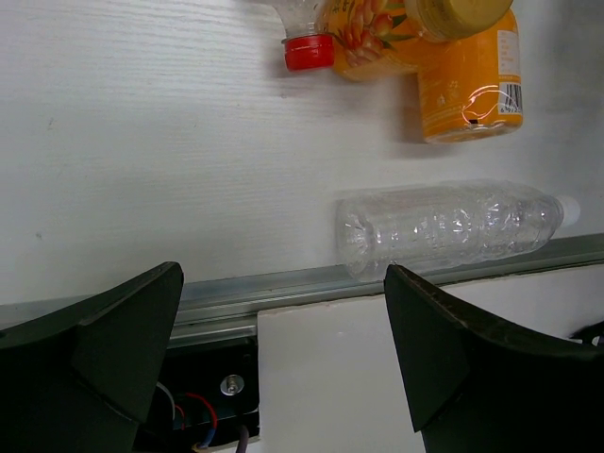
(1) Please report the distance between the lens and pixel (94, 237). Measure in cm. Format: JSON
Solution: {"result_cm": 24.6}
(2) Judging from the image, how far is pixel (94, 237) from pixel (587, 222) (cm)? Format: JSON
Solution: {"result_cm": 45.8}
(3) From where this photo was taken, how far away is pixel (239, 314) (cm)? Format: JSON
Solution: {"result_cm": 29.8}
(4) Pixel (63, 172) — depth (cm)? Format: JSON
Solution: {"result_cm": 22.9}
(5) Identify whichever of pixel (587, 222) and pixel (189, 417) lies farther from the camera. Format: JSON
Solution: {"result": "pixel (587, 222)"}
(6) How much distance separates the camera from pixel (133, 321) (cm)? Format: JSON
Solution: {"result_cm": 10.8}
